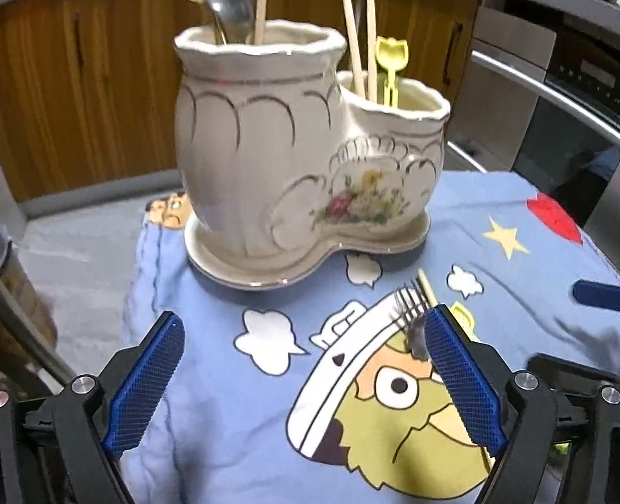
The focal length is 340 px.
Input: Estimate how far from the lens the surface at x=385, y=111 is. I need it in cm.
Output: 16.8 cm
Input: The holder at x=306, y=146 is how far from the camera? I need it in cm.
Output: 14.9 cm
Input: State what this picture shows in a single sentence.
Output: A gripper with blue-padded fingers is over a blue cartoon-print cloth, with a fork and a cream ceramic utensil holder on it.
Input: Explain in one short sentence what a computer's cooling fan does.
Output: A cooling fan moves air through the computer to keep its parts from overheating.
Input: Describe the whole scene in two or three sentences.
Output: A cream ceramic holder with a floral design stands on a blue cloth printed with a cartoon face, clouds and a star, and several utensils stick out of it. A fork lies on the cloth near the fingers of a black and blue gripper. Wooden cabinets and a dark appliance with a metal handle are in the background.
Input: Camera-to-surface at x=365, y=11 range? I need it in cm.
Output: 84.6 cm
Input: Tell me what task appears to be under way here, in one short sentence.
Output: The gripper seems to be putting utensils away in a ceramic holder.
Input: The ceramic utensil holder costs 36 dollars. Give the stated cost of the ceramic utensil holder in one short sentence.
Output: The ceramic utensil holder costs 36 dollars.
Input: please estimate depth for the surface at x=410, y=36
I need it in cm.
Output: 70.8 cm
